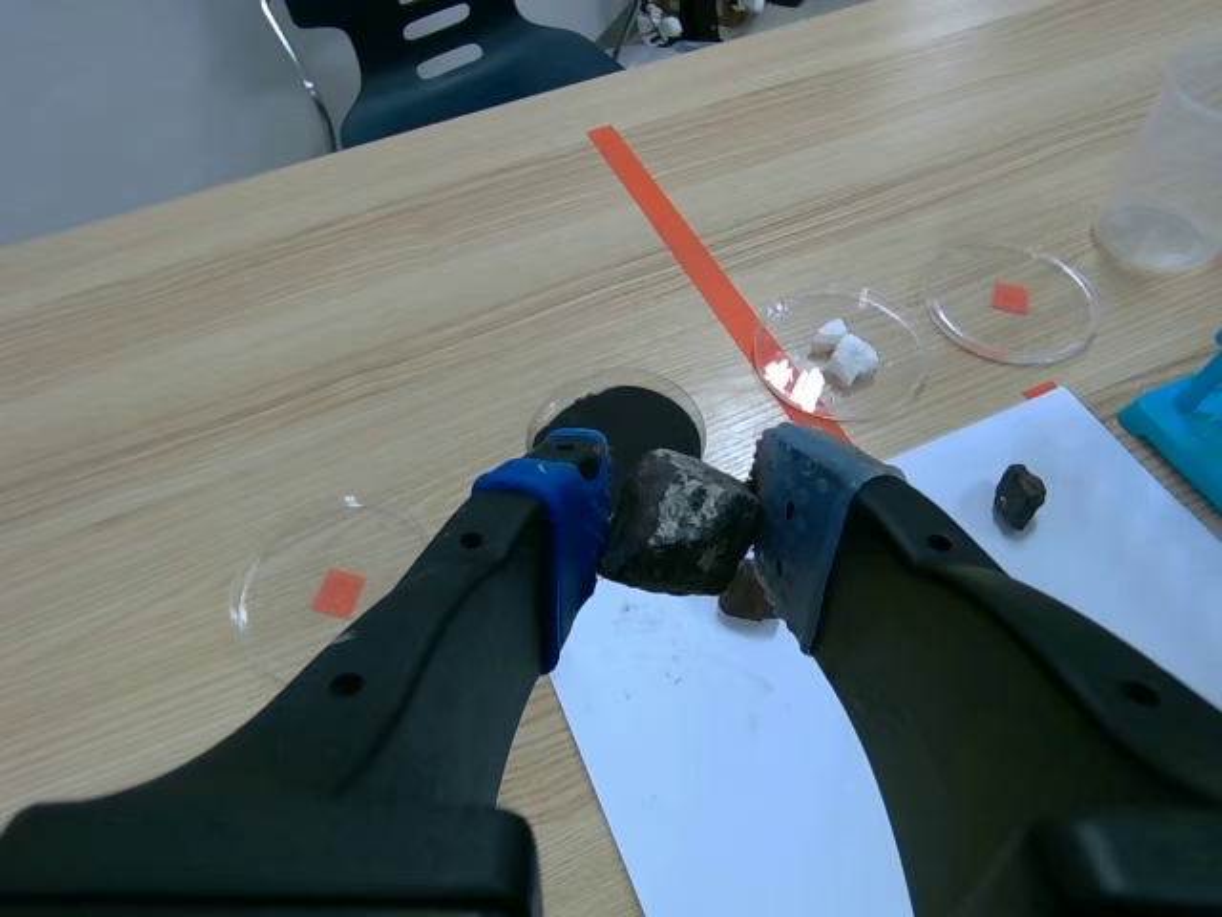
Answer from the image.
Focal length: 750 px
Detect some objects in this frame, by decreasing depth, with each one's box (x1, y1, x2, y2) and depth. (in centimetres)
1. dark blue chair: [284, 0, 621, 147]; 112.2 cm
2. clear petri dish: [924, 245, 1098, 365]; 41.3 cm
3. clear petri dish: [752, 287, 928, 420]; 39.9 cm
4. clear plastic cup: [1096, 46, 1222, 273]; 39.8 cm
5. white stone: [811, 319, 848, 353]; 39.1 cm
6. white stone: [825, 332, 878, 388]; 38.0 cm
7. clear petri dish: [525, 367, 706, 499]; 38.0 cm
8. black powder: [533, 386, 701, 504]; 37.6 cm
9. clear petri dish: [229, 495, 428, 684]; 34.2 cm
10. white paper sheet: [554, 390, 1222, 917]; 28.3 cm
11. blue plastic object: [472, 428, 609, 672]; 12.0 cm

